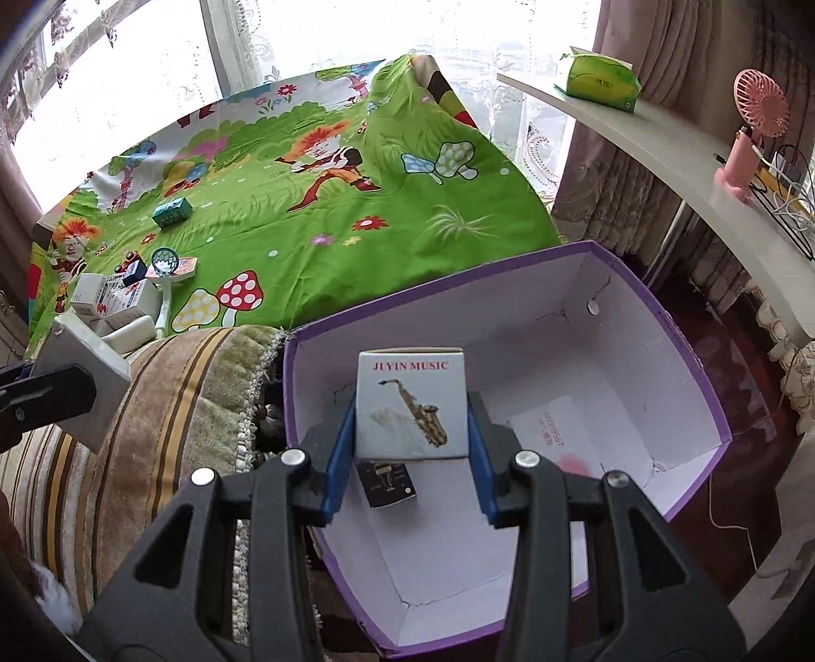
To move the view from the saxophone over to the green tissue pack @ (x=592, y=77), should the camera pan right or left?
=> right
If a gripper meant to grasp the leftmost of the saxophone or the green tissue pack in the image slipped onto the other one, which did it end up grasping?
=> the green tissue pack
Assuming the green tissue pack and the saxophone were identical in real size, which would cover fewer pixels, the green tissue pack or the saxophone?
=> the green tissue pack
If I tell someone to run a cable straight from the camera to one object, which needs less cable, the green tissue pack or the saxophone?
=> the saxophone
